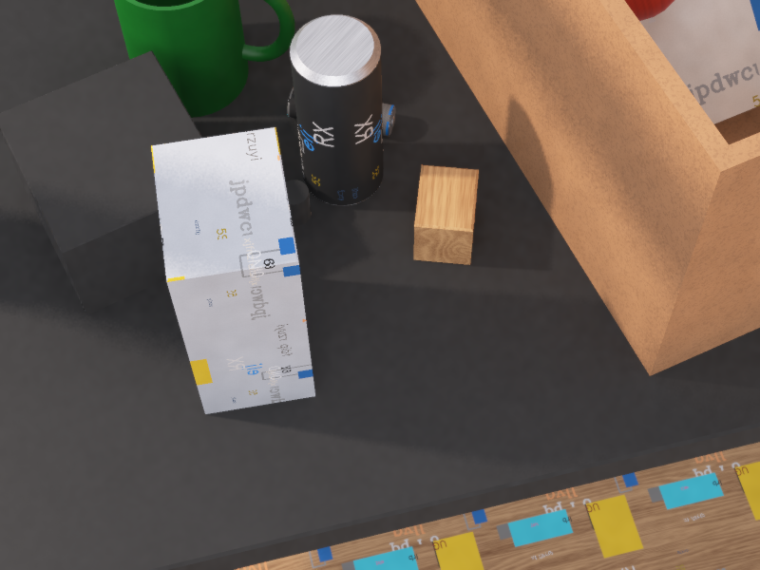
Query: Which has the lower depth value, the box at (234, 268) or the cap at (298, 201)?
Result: The box
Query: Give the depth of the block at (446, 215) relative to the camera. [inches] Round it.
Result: 34 in
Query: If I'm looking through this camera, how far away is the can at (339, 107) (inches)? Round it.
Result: 33 in
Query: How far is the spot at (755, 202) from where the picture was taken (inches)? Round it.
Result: 28 in
